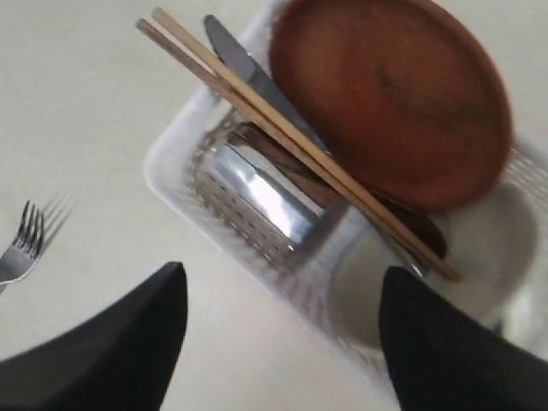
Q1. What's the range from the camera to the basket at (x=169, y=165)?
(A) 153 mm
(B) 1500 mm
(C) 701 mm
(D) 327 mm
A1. D

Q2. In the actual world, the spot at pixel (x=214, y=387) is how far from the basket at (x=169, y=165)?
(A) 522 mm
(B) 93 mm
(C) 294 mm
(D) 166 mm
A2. D

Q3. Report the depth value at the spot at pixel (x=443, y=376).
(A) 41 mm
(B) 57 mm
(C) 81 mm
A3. C

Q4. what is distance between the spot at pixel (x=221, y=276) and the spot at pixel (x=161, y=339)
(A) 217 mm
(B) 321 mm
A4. A

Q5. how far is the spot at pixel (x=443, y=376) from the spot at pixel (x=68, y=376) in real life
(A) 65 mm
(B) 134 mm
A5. A

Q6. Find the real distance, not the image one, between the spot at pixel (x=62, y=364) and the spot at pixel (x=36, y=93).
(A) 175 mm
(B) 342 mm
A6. B

